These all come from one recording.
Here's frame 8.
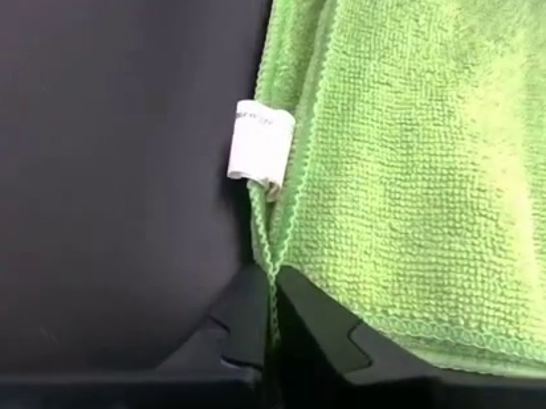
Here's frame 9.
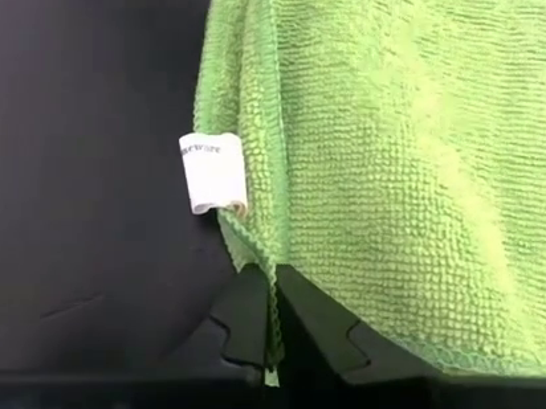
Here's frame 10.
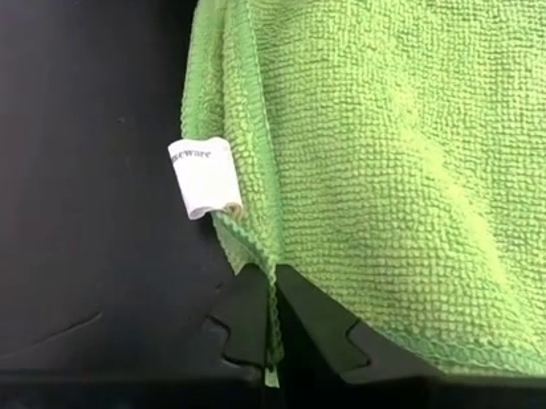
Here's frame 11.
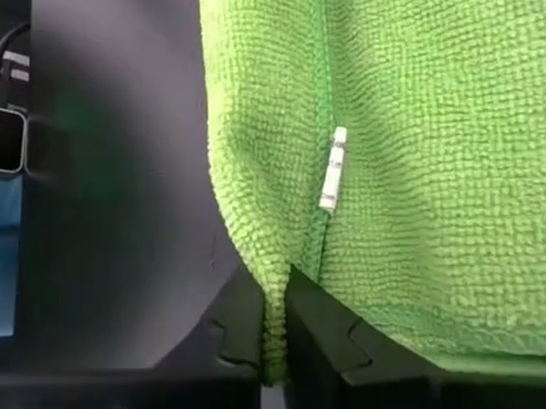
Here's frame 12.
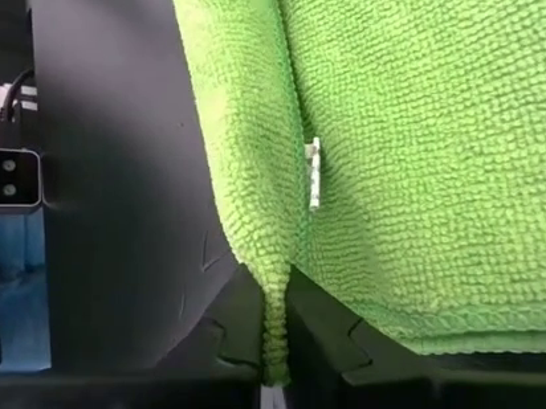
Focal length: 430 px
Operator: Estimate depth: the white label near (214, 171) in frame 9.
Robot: By my estimate, the white label near (214, 171) in frame 9 is 114 mm from the camera.
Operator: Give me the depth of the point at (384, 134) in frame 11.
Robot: The camera depth at the point at (384, 134) in frame 11 is 120 mm.
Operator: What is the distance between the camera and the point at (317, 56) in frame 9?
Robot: The photo places the point at (317, 56) in frame 9 at a depth of 126 mm.
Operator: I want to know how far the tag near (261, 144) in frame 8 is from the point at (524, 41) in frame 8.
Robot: The point at (524, 41) in frame 8 lies at a distance from the tag near (261, 144) in frame 8 of about 103 mm.
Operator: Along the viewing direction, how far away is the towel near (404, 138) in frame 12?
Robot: The towel near (404, 138) in frame 12 has a depth from the camera of 116 mm.
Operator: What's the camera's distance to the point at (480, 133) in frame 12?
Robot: The camera depth at the point at (480, 133) in frame 12 is 105 mm.
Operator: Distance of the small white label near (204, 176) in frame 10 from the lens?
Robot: The small white label near (204, 176) in frame 10 appears at a camera distance of 112 mm.
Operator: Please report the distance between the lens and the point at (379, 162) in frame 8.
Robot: The camera's distance to the point at (379, 162) in frame 8 comes out to 126 mm.
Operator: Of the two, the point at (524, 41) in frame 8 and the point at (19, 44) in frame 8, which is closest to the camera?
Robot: Of the point at (524, 41) in frame 8 and the point at (19, 44) in frame 8, the camera is closer to the point at (19, 44) in frame 8.
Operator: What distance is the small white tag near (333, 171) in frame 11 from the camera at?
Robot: The camera sees the small white tag near (333, 171) in frame 11 at a depth of 127 mm.
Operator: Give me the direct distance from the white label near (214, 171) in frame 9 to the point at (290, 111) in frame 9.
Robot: Straight-line distance, the white label near (214, 171) in frame 9 to the point at (290, 111) in frame 9: 29 mm.
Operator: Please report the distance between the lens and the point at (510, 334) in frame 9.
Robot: The point at (510, 334) in frame 9 sits 109 mm from the camera.
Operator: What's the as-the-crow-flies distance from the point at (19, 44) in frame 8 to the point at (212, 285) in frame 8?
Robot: The direct distance between the point at (19, 44) in frame 8 and the point at (212, 285) in frame 8 works out to 90 mm.
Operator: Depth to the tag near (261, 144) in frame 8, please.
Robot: The photo places the tag near (261, 144) in frame 8 at a depth of 118 mm.
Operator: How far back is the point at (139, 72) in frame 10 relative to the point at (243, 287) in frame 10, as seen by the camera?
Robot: The extra depth of the point at (139, 72) in frame 10 over the point at (243, 287) in frame 10 is 47 mm.
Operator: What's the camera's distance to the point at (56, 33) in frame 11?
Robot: The range from the camera to the point at (56, 33) in frame 11 is 276 mm.
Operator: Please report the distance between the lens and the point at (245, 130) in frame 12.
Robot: The z-distance from the camera to the point at (245, 130) in frame 12 is 113 mm.
